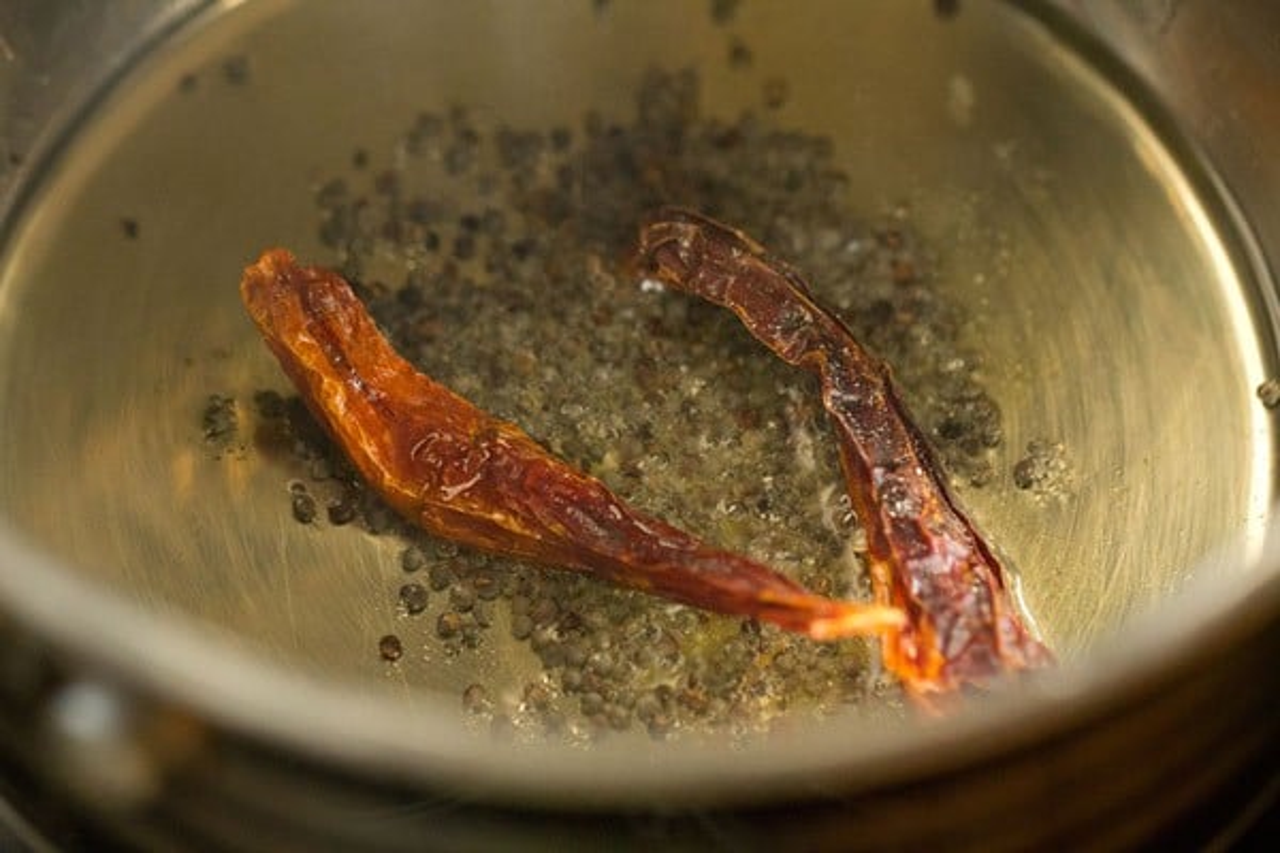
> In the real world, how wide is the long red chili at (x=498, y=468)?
About 0.4 inches
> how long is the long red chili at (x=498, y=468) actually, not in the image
About 2.4 inches
